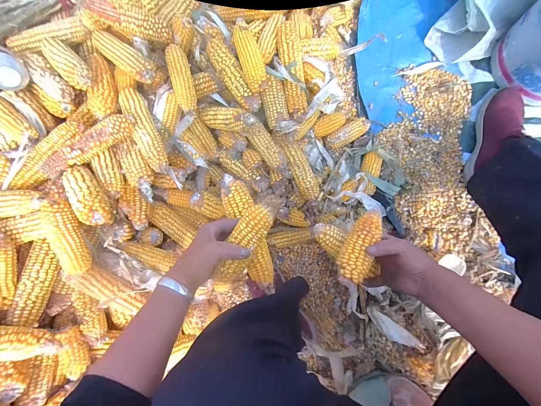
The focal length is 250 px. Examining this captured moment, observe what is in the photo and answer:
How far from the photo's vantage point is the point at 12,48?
512 mm

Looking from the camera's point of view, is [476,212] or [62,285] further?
[476,212]

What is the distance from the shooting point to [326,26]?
65.3 cm

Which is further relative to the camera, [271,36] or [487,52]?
[487,52]

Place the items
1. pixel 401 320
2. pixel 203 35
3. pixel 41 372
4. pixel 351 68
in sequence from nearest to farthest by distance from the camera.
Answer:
pixel 41 372
pixel 203 35
pixel 401 320
pixel 351 68

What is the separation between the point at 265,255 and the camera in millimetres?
430

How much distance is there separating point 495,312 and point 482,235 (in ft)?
1.473

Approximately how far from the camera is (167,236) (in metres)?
0.561

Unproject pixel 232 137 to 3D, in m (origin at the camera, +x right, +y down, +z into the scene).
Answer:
(-0.088, -0.151, 0.573)

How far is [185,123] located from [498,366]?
650mm

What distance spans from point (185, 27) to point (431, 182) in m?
0.690

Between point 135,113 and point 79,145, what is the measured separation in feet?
0.383

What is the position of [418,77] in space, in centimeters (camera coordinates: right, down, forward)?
(40.6, -34.4, 67.9)

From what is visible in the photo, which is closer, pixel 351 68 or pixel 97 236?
pixel 97 236

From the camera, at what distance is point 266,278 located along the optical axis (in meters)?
0.429

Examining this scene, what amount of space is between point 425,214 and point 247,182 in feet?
1.579

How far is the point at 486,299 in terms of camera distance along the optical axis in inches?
11.97

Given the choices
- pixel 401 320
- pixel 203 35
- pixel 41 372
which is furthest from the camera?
pixel 401 320

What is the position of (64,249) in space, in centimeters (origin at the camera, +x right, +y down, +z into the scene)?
(-33.1, 7.5, 39.7)

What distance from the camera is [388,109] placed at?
27.48 inches

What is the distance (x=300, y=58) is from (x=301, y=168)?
9.25 inches

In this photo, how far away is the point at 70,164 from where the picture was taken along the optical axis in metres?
0.432

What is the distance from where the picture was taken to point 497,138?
1.887 ft
